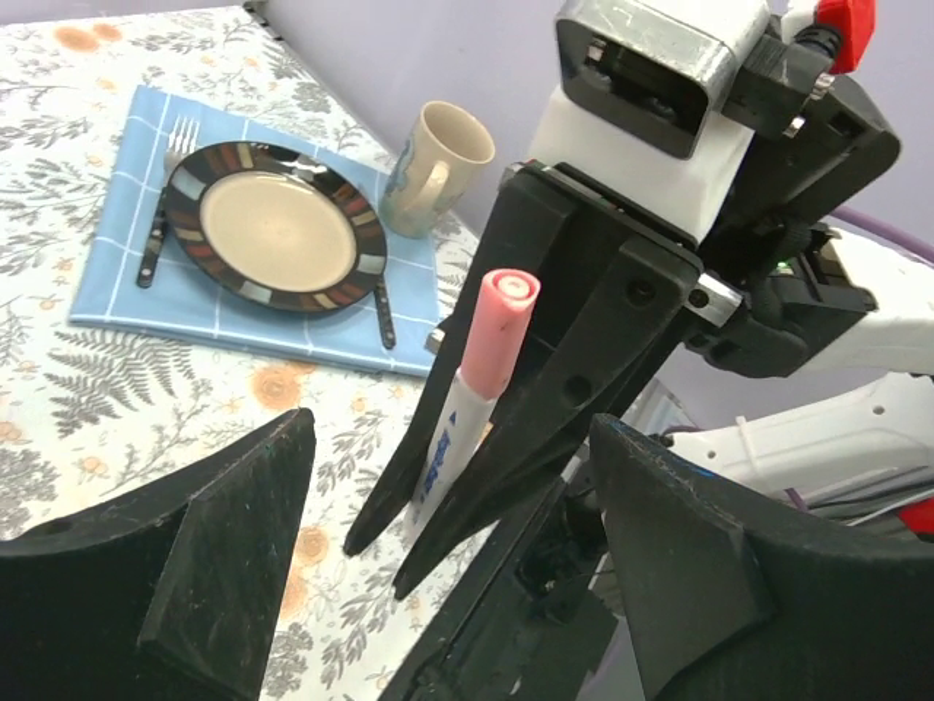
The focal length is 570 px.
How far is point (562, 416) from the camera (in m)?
0.164
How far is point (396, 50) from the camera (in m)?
0.753
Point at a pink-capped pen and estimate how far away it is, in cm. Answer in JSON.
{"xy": [507, 298], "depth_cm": 11.8}
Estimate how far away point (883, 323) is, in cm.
27.3
